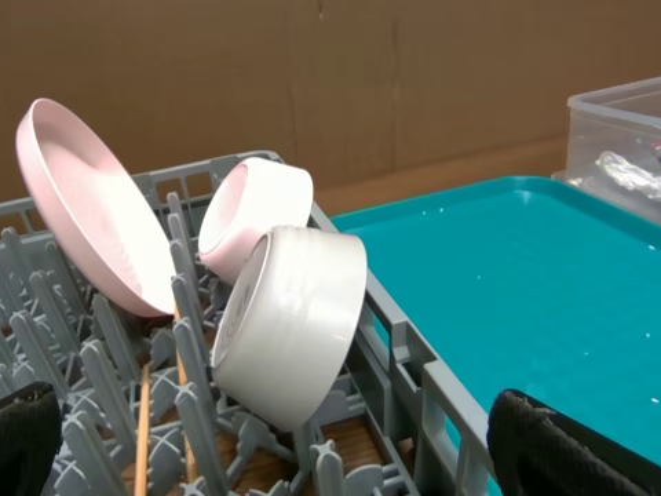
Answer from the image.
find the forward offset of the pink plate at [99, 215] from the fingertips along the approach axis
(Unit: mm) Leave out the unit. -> 274
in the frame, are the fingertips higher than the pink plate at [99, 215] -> no
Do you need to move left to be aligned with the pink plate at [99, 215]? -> yes
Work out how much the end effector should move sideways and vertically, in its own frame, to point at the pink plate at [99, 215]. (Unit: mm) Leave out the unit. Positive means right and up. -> [-148, -66]
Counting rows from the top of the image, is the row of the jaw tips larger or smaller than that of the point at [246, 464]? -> smaller
